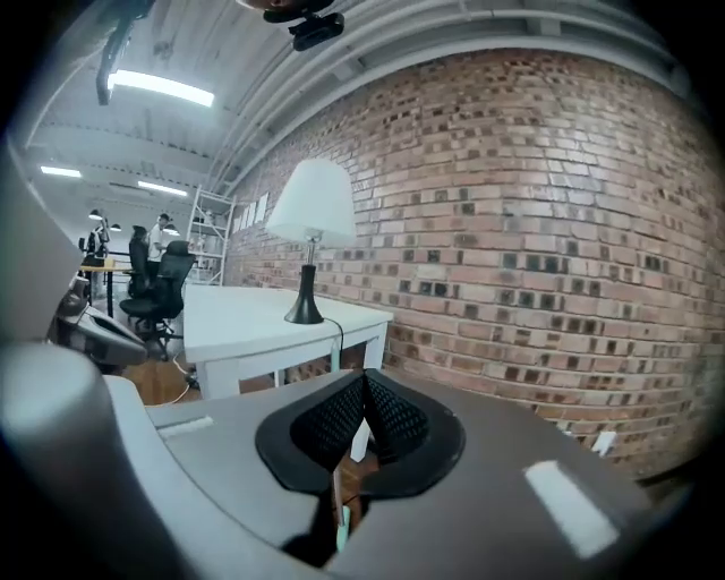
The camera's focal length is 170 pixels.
What depth does the camera see the spot at (466, 214) at? Give it in meters. -> 0.539 m
hey which is further back, the spot at (216, 290) or the spot at (307, 194) -> the spot at (216, 290)
Guess how far the spot at (442, 173) is from the lens. Give it in meters. -> 0.581 m
